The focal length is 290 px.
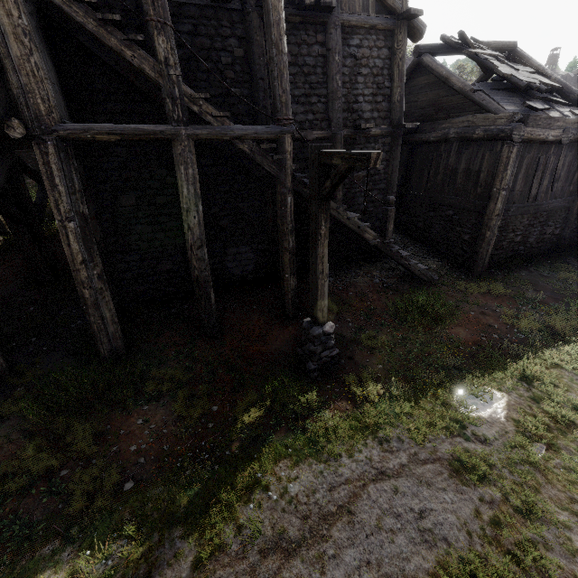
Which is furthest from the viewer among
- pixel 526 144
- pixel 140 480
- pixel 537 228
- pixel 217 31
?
pixel 537 228

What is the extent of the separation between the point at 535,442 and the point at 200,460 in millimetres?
5807

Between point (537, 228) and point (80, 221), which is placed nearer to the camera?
point (80, 221)

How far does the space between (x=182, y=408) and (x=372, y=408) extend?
378cm

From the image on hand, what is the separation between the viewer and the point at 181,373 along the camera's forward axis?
655cm

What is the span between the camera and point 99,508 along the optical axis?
4219 mm

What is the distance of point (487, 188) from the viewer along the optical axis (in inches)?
412

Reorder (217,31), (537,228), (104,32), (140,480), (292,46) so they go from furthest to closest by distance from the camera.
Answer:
(537,228) → (292,46) → (217,31) → (104,32) → (140,480)

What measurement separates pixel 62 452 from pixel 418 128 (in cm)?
1611

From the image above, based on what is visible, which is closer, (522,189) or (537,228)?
(522,189)

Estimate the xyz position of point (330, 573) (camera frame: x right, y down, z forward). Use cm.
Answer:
(50, 346, 352)

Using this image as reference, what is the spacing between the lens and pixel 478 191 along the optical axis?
35.4 feet

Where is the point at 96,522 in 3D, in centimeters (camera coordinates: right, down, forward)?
(-270, 327, 404)

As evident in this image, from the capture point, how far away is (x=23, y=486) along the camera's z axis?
4.43 metres

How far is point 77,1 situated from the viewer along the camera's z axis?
15.6 feet

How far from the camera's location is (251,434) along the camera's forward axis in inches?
208

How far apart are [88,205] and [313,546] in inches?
344

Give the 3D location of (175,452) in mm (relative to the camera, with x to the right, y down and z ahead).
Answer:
(-1978, 2845, 5043)

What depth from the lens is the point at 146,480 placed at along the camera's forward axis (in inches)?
182

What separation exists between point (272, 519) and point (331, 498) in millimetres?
903

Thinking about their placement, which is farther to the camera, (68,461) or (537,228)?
(537,228)

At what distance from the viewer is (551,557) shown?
3.66 metres

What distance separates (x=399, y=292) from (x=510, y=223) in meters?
5.37
